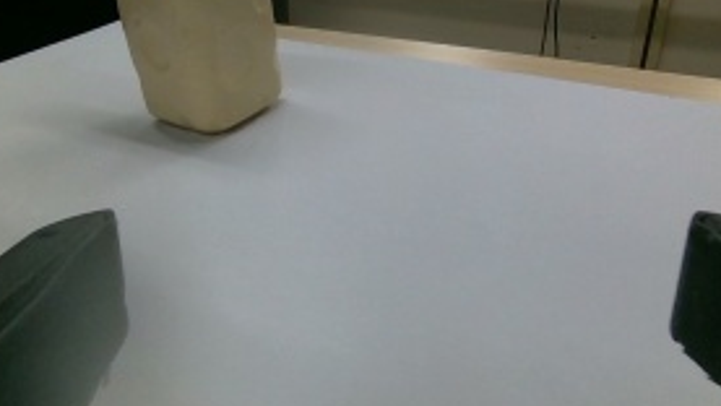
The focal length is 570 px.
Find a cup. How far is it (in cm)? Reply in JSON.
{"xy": [193, 6], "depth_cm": 33.6}
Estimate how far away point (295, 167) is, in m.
0.339
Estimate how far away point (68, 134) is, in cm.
41.0
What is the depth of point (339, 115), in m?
0.397
